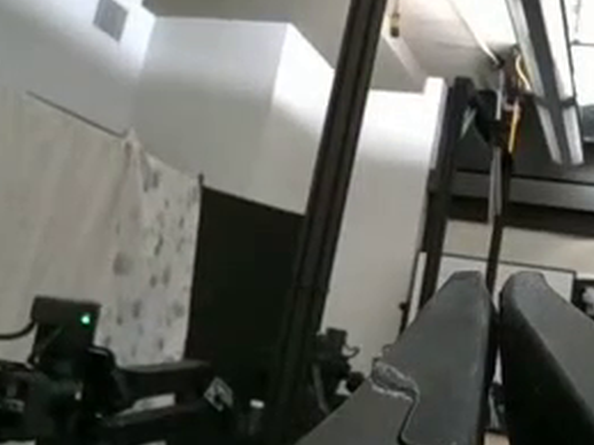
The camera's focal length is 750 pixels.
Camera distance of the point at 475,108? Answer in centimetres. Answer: 444.8 cm
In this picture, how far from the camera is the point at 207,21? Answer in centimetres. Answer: 461.8 cm
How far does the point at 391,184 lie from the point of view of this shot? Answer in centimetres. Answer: 476.6 cm
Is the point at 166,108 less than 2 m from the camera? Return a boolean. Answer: false
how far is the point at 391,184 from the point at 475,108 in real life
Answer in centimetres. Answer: 73.6 cm
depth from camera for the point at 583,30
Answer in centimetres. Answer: 378.1 cm
